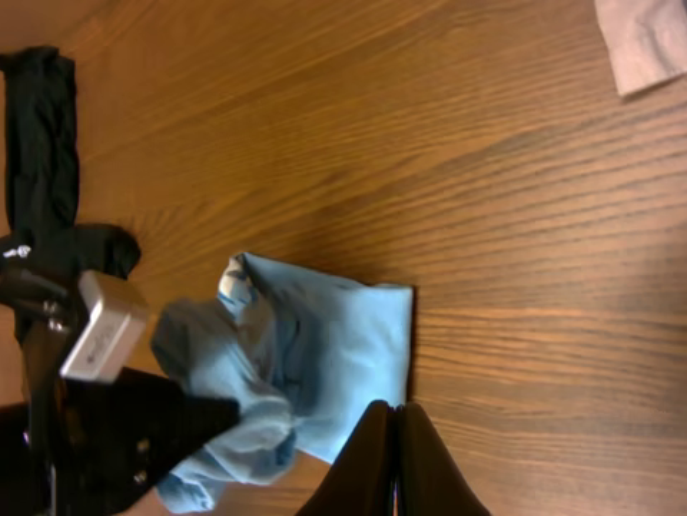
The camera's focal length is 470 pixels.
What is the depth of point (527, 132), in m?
0.310
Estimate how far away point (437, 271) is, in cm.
35.6
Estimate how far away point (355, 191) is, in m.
0.389
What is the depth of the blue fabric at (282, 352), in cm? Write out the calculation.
Actual span ≈ 17.8 cm
Endpoints: (279, 262), (287, 469)
Span in pixels = √((287 − 279)² + (469 − 262)²) = 207 px
Depth = focal length × actual span ÷ span in pixels = 470 × 17.8 ÷ 207 = 40.4 cm
